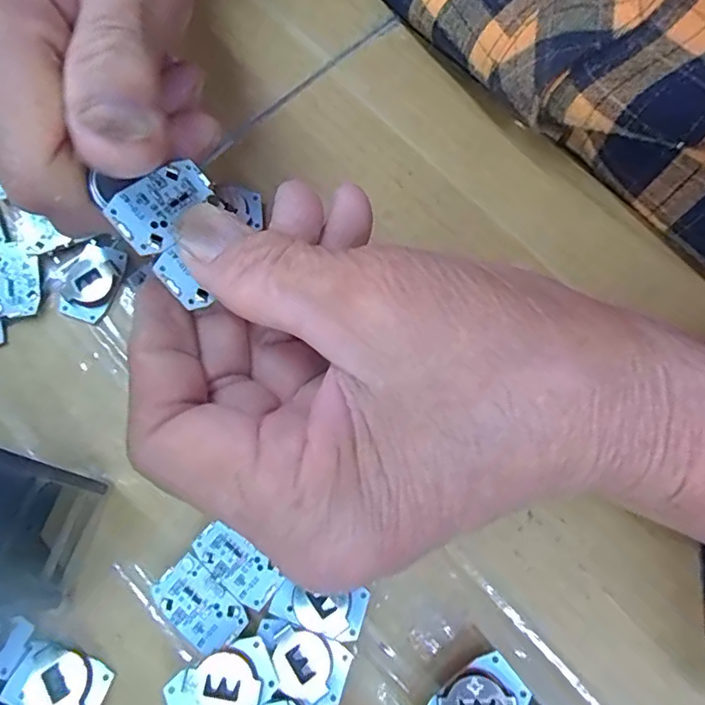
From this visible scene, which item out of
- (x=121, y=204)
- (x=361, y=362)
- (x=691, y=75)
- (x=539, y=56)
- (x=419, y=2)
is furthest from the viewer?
(x=419, y=2)

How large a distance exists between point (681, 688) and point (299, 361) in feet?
0.514

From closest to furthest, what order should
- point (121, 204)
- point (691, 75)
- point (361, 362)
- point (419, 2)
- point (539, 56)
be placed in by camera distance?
point (361, 362) → point (121, 204) → point (691, 75) → point (539, 56) → point (419, 2)

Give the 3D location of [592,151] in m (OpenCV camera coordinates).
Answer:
(0.096, -0.081, 0.213)

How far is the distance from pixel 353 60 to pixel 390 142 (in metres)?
0.045

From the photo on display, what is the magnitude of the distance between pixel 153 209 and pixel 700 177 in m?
0.177

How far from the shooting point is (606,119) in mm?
172

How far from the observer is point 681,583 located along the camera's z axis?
0.174 meters

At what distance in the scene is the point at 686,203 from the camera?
0.189m

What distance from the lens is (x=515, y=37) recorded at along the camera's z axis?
0.185 m

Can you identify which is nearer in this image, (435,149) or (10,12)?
(10,12)

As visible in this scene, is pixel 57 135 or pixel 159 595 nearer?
pixel 57 135

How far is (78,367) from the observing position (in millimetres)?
187

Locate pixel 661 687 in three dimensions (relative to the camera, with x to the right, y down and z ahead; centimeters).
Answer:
(9.7, 10.5, 16.7)

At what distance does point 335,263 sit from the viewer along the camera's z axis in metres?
0.114

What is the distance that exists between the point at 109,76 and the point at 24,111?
0.021 m

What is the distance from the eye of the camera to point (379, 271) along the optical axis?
0.350 feet

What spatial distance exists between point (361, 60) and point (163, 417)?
18.9 cm

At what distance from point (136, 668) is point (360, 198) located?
0.161 meters

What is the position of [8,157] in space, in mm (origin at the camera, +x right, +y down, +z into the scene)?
(-81, -46, 120)

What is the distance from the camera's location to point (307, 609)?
0.160 meters

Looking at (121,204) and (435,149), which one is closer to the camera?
(121,204)

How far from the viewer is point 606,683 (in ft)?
0.562
